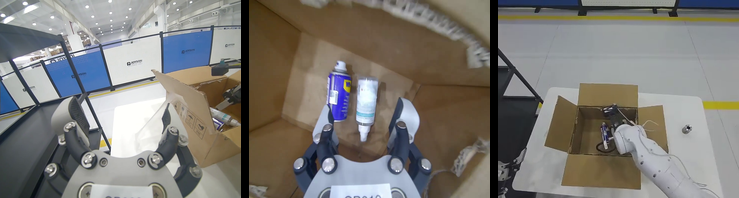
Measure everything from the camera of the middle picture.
check: width of the pale bottle at (367, 101) < 0.02 m?
No.
If you measured the blue spray can at (339, 97) with a tape, what would you get along its longest side? In metres, please.
0.12 m.
How big is the pale bottle at (367, 101) along its longest side? In metres, please.
0.13 m.
What is the true 3D distance from the pale bottle at (367, 101) to the blue spray can at (339, 97)? In metres, please.
0.05 m.
Edge to edge, how wide is the blue spray can at (339, 97)? In metres, please.
0.04 m.
How much distance separates the camera from the pale bottle at (367, 101)? In metres, please.
0.17 m.
